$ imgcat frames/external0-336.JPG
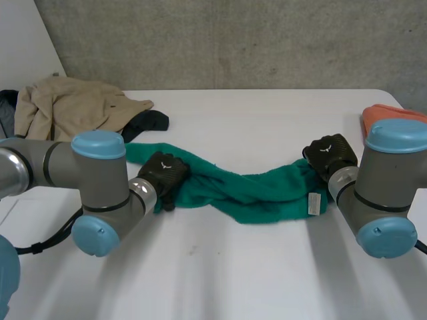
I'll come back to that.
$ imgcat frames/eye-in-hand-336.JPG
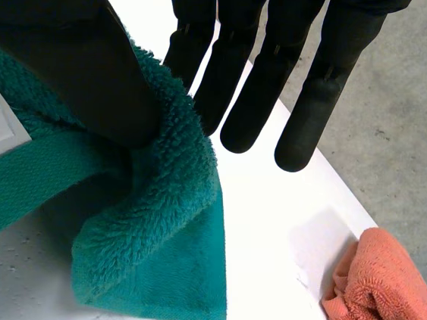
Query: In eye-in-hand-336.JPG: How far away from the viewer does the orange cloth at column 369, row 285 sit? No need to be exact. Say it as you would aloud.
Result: Two hundred forty-six millimetres
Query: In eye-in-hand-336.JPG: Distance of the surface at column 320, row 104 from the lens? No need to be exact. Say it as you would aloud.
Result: One hundred twenty millimetres
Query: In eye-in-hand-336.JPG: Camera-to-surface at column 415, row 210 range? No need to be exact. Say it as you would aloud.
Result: Five hundred eighty-five millimetres
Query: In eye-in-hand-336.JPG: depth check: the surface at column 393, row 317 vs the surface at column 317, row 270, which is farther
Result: The surface at column 317, row 270
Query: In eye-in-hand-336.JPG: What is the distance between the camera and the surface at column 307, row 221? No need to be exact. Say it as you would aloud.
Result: Three hundred sixty-three millimetres
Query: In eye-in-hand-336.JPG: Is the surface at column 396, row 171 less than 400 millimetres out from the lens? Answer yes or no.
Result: No
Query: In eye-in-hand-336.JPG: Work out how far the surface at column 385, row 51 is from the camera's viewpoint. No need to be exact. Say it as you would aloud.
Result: Five hundred twenty-seven millimetres
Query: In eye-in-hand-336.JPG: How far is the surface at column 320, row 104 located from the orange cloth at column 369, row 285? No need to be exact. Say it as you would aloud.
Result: One hundred ninety-five millimetres
